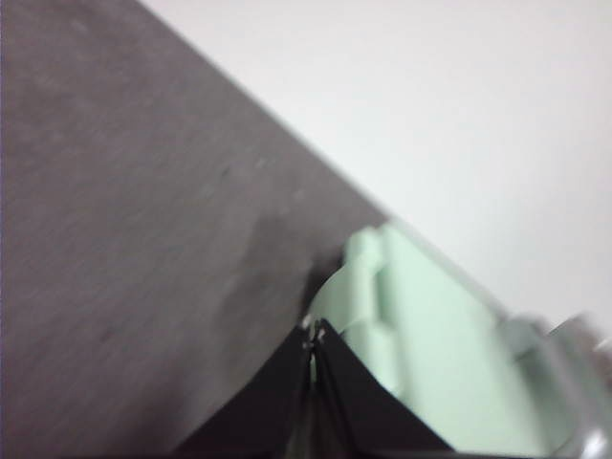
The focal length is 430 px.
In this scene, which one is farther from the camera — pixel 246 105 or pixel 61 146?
pixel 246 105

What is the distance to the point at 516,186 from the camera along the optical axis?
0.748 meters

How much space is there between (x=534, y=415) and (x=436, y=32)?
0.532 m

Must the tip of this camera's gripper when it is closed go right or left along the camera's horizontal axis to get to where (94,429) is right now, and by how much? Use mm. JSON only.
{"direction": "left", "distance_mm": 102}

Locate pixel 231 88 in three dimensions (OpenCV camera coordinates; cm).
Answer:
(-12.1, -21.2, 65.1)

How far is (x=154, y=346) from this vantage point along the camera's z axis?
0.832ft

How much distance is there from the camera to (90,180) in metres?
0.313

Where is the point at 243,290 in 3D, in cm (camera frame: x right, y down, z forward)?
(-5.5, 4.8, 34.3)

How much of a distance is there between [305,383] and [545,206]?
0.780m

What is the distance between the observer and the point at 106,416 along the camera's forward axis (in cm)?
20.9

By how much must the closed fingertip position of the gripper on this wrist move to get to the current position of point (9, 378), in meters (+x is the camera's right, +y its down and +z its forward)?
(-0.136, 0.036, 0.069)

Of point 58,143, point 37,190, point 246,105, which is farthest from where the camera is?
point 246,105

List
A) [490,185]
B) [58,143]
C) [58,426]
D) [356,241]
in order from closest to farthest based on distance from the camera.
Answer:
[58,426] < [58,143] < [356,241] < [490,185]

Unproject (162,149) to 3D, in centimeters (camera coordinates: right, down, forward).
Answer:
(-14.0, -7.4, 40.3)

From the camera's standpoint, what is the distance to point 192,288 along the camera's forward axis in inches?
12.08

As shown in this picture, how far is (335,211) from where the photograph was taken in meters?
0.588

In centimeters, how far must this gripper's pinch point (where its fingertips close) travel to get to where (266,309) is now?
22.8

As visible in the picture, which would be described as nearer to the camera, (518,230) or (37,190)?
(37,190)

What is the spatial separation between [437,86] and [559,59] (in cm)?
17.9

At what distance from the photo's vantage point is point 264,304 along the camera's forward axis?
1.142ft

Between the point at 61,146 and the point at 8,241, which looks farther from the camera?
the point at 61,146

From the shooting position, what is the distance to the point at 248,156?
1.722ft

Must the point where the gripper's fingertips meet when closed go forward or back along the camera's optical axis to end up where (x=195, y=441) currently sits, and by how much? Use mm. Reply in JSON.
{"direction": "back", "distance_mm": 54}

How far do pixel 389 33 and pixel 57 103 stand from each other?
47.1cm

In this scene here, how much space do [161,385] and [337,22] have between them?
22.31 inches

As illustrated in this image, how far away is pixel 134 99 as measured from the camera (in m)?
0.435

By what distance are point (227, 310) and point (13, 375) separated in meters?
0.140
